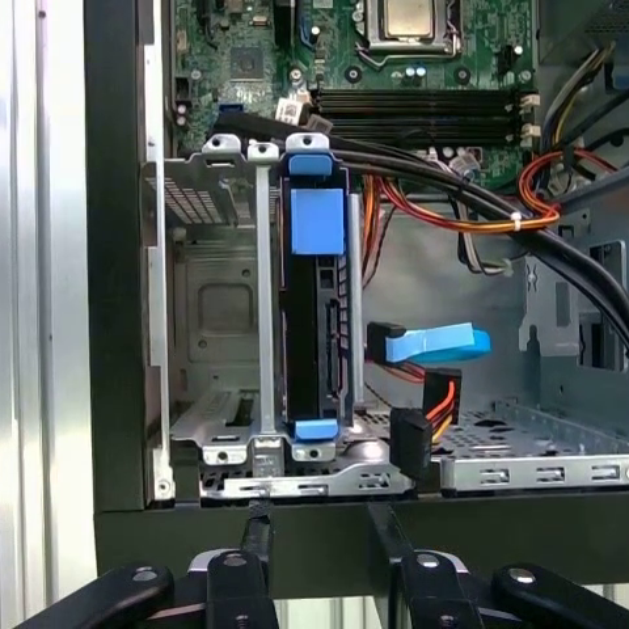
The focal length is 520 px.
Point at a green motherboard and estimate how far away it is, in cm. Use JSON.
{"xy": [231, 59], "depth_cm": 34.3}
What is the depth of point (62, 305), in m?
0.36
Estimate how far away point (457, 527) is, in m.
0.19
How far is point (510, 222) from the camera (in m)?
0.27
